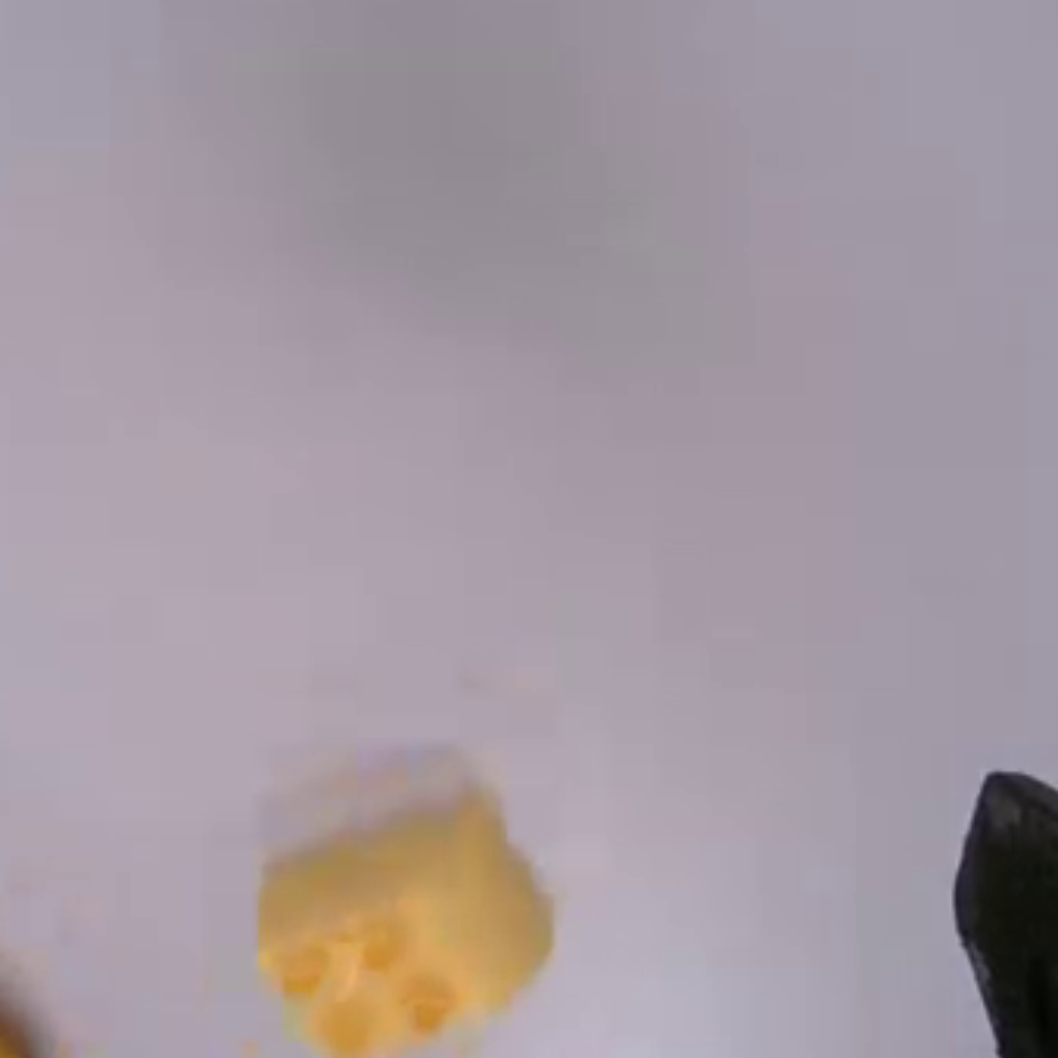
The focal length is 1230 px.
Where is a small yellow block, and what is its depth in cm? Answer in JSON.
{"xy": [409, 925], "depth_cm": 21.1}
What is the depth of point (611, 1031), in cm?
24.0
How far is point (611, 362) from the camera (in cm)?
19.7
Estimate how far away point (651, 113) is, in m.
0.184
